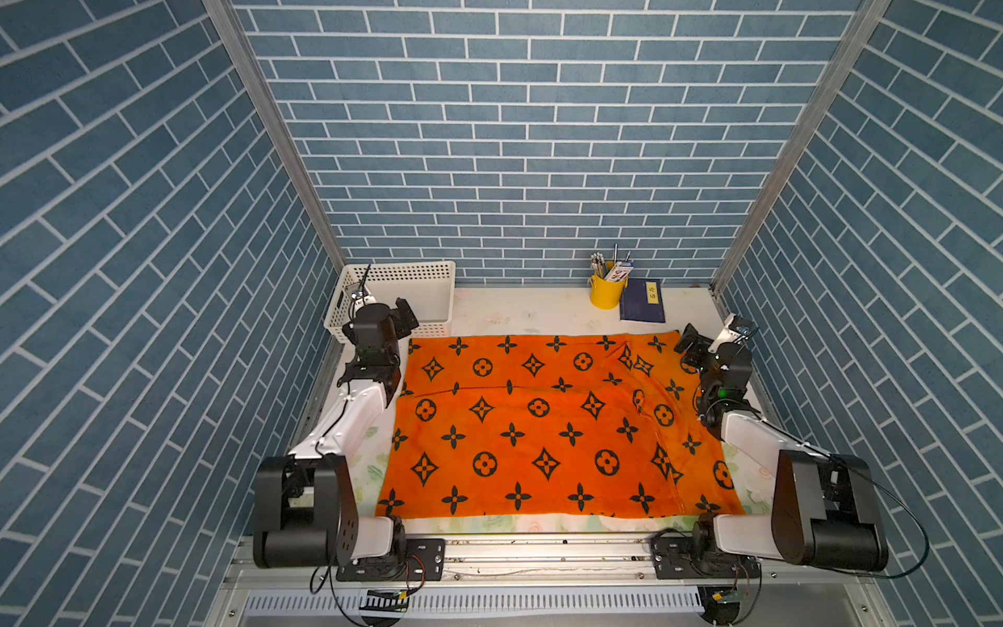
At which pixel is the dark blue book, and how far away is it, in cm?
(641, 298), 119.7 cm
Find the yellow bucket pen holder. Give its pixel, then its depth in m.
(607, 294), 1.153 m
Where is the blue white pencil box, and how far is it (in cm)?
(624, 269), 104.2 cm
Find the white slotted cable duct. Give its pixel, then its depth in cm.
(264, 603), 71.0 cm
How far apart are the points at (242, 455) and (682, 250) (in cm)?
121.8
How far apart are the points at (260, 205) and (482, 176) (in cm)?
50.2
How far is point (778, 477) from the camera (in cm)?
47.7
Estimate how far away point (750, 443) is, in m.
0.58
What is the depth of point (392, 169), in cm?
96.6
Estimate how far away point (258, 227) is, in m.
0.83
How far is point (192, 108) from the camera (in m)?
0.66
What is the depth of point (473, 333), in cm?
111.5
